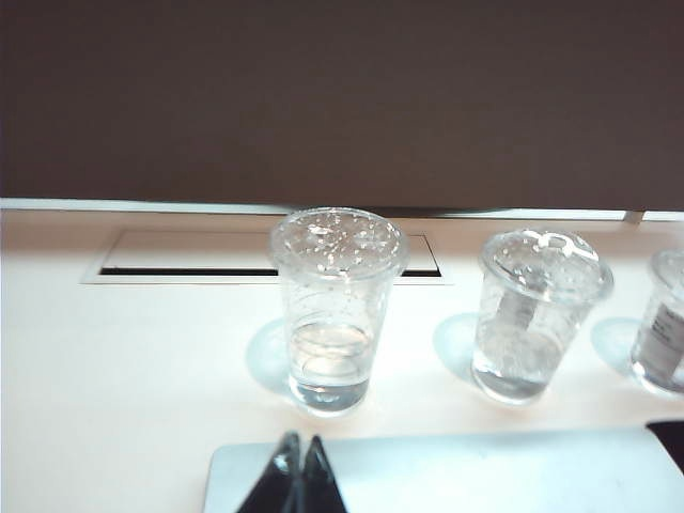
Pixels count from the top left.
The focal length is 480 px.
which nearer the upright coffee cup near (335, 311) or point (137, 401) = upright coffee cup near (335, 311)
the laptop near (449, 477)–the upright coffee cup near (335, 311) distance (cm) = 13.6
which farther the laptop near (449, 477) or point (316, 399) = point (316, 399)
closer to viewer point (295, 257) vs point (105, 120) = point (295, 257)
point (137, 113) distance from lens (cm) = 55.8
